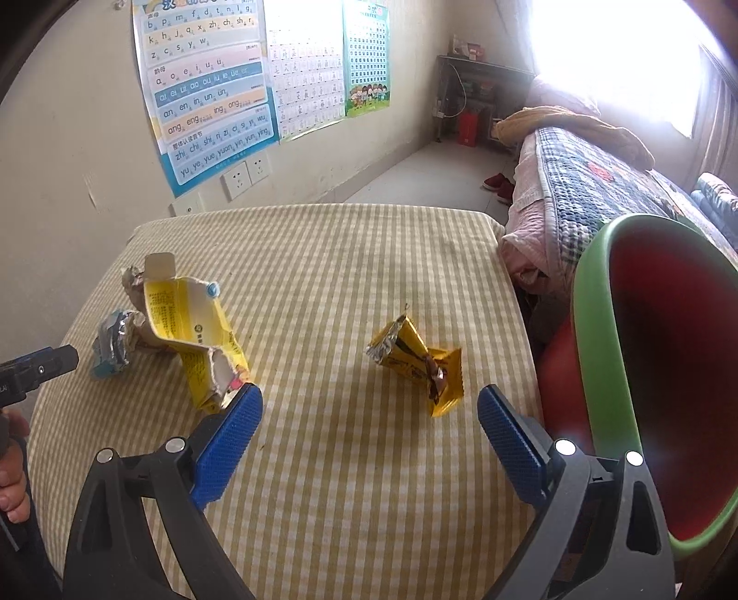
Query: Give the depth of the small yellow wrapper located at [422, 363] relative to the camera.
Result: 16.4 centimeters
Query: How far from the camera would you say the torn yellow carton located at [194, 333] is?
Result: 17.5 centimeters
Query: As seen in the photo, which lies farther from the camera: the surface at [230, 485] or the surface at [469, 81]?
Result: the surface at [469, 81]
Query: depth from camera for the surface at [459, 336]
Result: 21.0 centimeters
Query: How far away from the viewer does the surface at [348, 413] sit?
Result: 17.5 centimeters
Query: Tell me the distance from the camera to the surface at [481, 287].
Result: 24.4 centimeters
